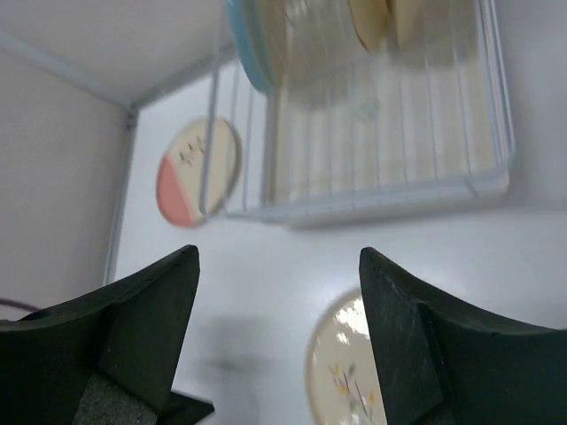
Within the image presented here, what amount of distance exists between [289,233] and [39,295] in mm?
550

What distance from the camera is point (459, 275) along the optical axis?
355mm

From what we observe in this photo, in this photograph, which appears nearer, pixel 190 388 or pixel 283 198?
pixel 283 198

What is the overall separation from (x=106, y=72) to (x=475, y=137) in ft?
2.541

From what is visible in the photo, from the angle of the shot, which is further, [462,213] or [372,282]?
[462,213]

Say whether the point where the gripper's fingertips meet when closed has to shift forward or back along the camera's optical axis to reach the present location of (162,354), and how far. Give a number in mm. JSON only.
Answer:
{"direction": "back", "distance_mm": 41}

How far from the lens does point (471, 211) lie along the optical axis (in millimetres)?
363

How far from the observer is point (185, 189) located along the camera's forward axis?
25.04 inches

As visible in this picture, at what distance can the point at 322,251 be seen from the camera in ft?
1.485

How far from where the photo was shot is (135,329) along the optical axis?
0.091 m

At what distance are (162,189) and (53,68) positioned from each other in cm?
38.9

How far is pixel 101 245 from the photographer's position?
2.609 feet

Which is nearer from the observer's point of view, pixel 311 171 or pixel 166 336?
pixel 166 336

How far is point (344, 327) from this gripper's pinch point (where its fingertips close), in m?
0.293

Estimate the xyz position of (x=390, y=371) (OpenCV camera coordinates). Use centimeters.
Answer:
(2.9, 4.8, 10.2)

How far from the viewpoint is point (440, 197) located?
13.45 inches

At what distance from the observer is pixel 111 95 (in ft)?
2.782

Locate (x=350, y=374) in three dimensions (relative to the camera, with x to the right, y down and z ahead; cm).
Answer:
(6.6, 18.4, 38.7)

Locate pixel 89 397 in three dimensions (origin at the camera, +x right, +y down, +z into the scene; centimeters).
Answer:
(-4.2, 3.9, 7.2)

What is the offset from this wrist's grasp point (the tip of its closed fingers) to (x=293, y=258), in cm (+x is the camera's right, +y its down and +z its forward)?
(0.9, 4.6, 32.5)

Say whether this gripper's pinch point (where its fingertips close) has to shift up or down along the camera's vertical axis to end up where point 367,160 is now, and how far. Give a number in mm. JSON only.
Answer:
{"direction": "up", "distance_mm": 79}

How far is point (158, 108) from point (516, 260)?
29.05 inches

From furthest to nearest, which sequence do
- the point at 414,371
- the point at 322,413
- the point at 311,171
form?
1. the point at 311,171
2. the point at 322,413
3. the point at 414,371

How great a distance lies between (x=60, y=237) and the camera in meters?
0.728

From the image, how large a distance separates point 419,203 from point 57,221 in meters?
0.726

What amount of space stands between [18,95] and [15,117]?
4.9cm

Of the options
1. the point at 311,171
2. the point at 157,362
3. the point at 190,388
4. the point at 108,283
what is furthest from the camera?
the point at 108,283
